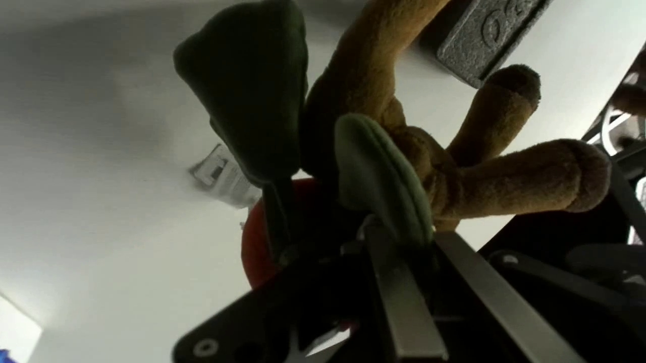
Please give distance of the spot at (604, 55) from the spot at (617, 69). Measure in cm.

Roughly 2.0 cm.

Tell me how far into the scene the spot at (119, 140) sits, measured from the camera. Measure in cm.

Roughly 26.3 cm.

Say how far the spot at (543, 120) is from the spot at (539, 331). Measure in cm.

Roughly 28.3 cm.

